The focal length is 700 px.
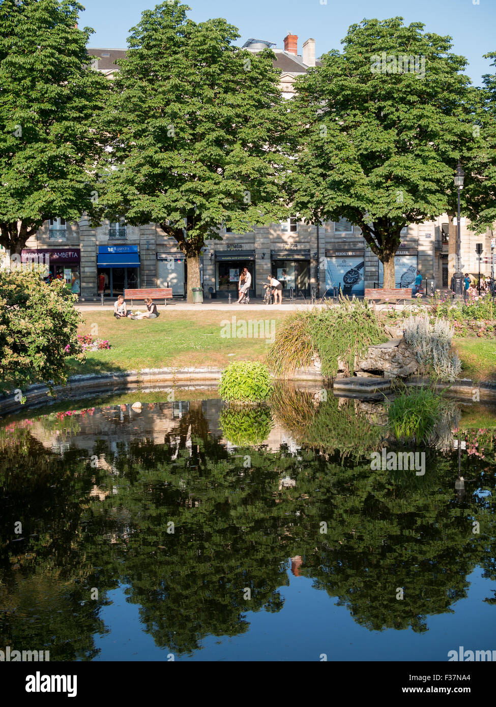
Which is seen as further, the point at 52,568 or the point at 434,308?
the point at 434,308

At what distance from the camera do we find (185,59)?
111 ft

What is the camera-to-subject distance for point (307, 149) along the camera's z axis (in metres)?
36.9

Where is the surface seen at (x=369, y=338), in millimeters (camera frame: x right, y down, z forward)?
(3684, -457, 21266)

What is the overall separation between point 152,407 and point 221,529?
8704 millimetres

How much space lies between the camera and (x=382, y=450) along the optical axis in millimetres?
13109

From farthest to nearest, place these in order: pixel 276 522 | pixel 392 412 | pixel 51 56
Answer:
pixel 51 56
pixel 392 412
pixel 276 522

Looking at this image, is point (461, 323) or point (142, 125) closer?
point (461, 323)

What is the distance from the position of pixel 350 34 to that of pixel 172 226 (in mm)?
13226

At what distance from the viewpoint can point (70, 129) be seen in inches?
1313

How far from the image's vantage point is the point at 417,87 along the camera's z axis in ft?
110

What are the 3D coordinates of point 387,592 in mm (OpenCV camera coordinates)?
(1471, 2526, 7375)

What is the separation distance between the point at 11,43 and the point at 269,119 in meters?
12.6

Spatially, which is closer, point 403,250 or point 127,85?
point 127,85

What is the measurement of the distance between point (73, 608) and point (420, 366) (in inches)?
593

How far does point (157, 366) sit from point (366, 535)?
48.6ft

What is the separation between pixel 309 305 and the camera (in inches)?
958

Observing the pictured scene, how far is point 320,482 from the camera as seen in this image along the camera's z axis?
11164 millimetres

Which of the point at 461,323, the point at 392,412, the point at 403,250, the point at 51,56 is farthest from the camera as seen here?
the point at 403,250

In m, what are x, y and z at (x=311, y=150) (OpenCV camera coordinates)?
(3.22, -10.35, 35.69)

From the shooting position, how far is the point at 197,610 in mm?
7062

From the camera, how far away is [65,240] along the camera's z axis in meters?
50.0

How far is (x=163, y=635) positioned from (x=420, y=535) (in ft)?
12.2
